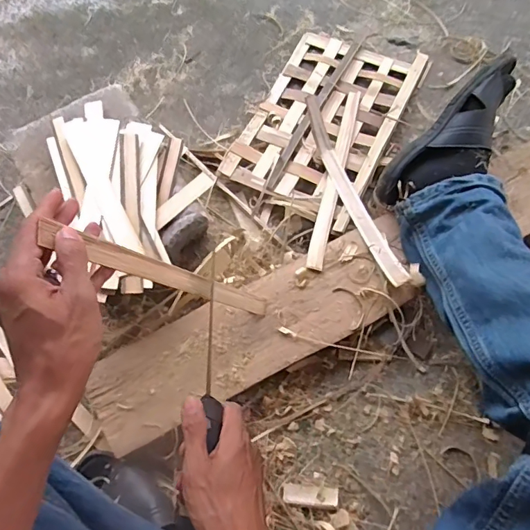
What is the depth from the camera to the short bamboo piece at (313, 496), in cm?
58.2
